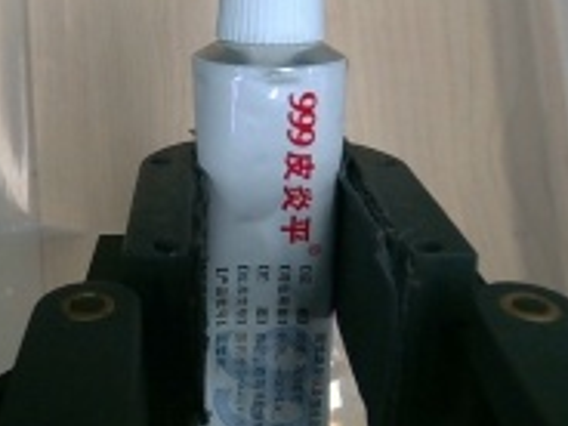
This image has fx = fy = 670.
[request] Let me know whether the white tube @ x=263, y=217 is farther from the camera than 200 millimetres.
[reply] no
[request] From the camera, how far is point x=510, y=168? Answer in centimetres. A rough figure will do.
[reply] 24 centimetres
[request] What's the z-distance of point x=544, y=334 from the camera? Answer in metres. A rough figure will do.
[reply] 0.07 metres
